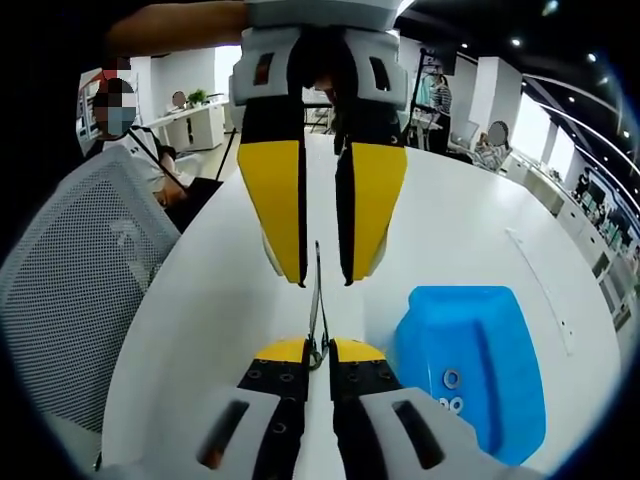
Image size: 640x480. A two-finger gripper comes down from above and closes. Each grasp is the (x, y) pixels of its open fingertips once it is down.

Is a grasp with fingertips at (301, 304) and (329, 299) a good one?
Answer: Yes

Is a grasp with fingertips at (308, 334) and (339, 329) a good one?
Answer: No

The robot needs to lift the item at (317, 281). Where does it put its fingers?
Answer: [[287, 300], [344, 283]]

